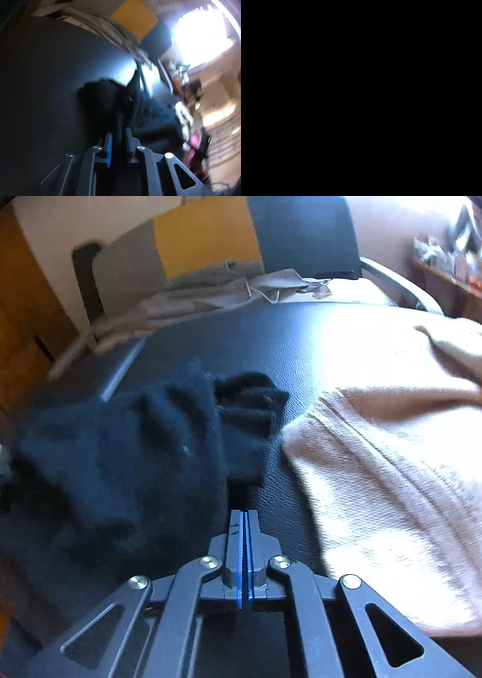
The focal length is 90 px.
Of the two, the spot at [187, 96] and the black knit garment near [114, 102], which is closest to the camera?
A: the black knit garment near [114, 102]
B: the spot at [187, 96]
A
I need to know which is nearer the camera, the spot at [73, 84] or the spot at [109, 80].
A: the spot at [109, 80]
B: the spot at [73, 84]
B
Which is the more distant of the spot at [77, 107] and the spot at [180, 98]?
A: the spot at [180, 98]
B: the spot at [77, 107]
A
Depth reading at the spot at [77, 41]?
A: 30.2 cm
B: 18.1 cm
B
Estimate the distance that separates the black knit garment near [114, 102] and the spot at [77, 107].
A: 8.8 cm
B: 20.8 cm
C: 5.8 cm
D: 13.6 cm
C
At what distance from the camera does the spot at [183, 50] appear?
A: 106.5 cm
B: 261.3 cm
C: 166.8 cm
D: 409.2 cm
A
